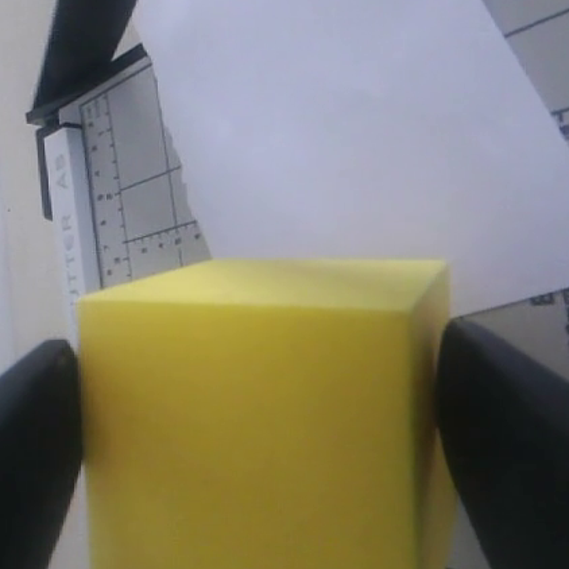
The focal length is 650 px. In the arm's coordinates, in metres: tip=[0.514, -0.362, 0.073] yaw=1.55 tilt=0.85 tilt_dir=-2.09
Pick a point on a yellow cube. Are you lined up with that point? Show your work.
Yellow cube: pixel (263, 455)
Going straight down, the gripper lands at: (243, 398)
Offset right in the picture ≈ 0.016 m
Offset up in the picture ≈ -0.004 m
Picture right, in the arm's axes = (cos(yaw), sin(yaw)) = (cos(1.55), sin(1.55)) = (0.021, 1.000)
Picture up, in the arm's axes = (-sin(yaw), cos(yaw)) = (-1.000, 0.021)
Move = offset right * picture right + offset up * picture up = 0.016 * (0.021, 1.000) + (-0.004) * (-1.000, 0.021) = (0.004, 0.016) m
Target = tip + move = (0.514, -0.362) + (0.004, 0.016) = (0.518, -0.346) m
Distance to move = sqrt(0.004^2 + 0.016^2) = 0.016 m
Lined up (within 0.02 m)? 0.016 < 0.02, so yes
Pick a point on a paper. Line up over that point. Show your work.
Paper: pixel (353, 113)
Going straight down, the gripper lands at: (243, 398)
Offset right in the picture ≈ -0.016 m, ignoring height (the point only appears right of the landing spot because of the viewpoint)
Offset up in the picture ≈ 0.067 m
Picture right, in the arm's axes = (cos(yaw), sin(yaw)) = (cos(1.55), sin(1.55)) = (0.021, 1.000)
Picture up, in the arm's axes = (-sin(yaw), cos(yaw)) = (-1.000, 0.021)
Move = offset right * picture right + offset up * picture up = -0.016 * (0.021, 1.000) + 0.067 * (-1.000, 0.021) = (-0.067, -0.015) m
Target = tip + move = (0.514, -0.362) + (-0.067, -0.015) = (0.447, -0.377) m
Distance to move = sqrt((-0.067)^2 + (-0.015)^2) = 0.069 m
Lined up before moving (within 0.02 m)? 0.069 >= 0.02, so no
